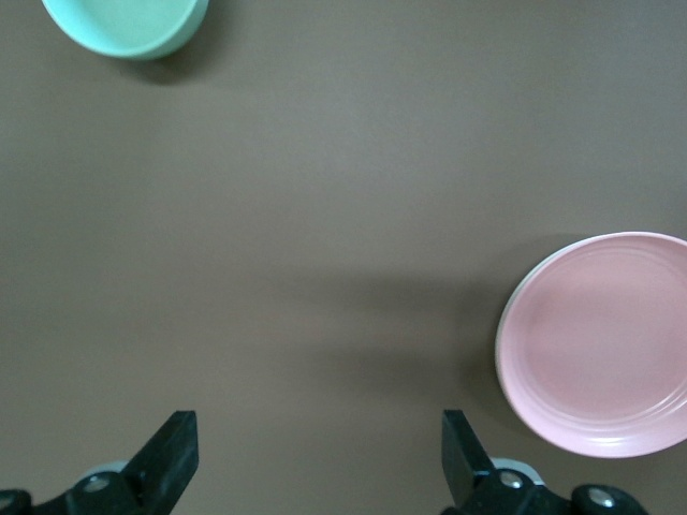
Q1. Locate a green bowl and estimate the distance from the camera (cm).
A1. (130, 23), 35.6 cm

Q2. Find the distance between the pink plate and the camera. (in cm)
A2. 36.4 cm from the camera.

Q3. What distance separates the surface at (265, 462) from the camera in cm?
A3. Roughly 42.0 cm.

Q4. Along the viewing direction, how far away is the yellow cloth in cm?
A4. I can't find the yellow cloth in this picture.

